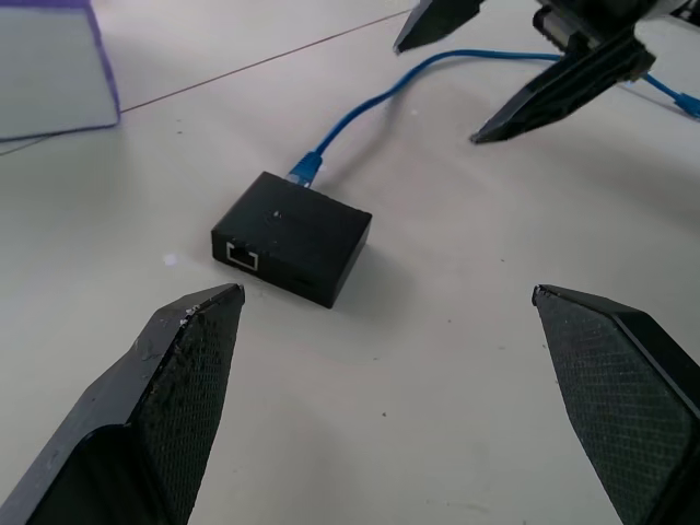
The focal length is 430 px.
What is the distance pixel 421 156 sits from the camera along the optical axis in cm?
26.1

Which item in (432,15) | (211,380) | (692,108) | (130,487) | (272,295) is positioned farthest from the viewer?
(692,108)

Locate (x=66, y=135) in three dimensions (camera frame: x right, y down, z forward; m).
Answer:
(-0.148, -0.067, 0.222)

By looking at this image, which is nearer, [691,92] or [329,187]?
[329,187]

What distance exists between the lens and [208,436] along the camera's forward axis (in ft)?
0.261

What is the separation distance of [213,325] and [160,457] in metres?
0.027

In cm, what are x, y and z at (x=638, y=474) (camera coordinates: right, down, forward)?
(4.5, 3.3, 6.6)

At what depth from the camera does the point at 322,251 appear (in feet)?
0.582

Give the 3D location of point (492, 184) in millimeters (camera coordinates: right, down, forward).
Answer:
(85, -47, 255)

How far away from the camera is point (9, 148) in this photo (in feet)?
0.685

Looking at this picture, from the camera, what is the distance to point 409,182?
0.244 m

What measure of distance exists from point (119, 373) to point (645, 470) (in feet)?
0.263

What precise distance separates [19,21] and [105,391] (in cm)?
19.3

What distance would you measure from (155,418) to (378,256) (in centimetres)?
15.3

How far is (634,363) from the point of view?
0.218 feet

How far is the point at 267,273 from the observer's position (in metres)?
0.180

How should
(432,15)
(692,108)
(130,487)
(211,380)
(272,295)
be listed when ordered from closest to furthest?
1. (130,487)
2. (211,380)
3. (272,295)
4. (432,15)
5. (692,108)

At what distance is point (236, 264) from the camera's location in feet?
0.601

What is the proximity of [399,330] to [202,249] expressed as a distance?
93mm

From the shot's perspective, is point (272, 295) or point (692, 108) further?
point (692, 108)

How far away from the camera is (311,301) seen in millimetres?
183

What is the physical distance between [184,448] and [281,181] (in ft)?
0.483

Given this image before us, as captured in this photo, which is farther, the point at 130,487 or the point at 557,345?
the point at 557,345
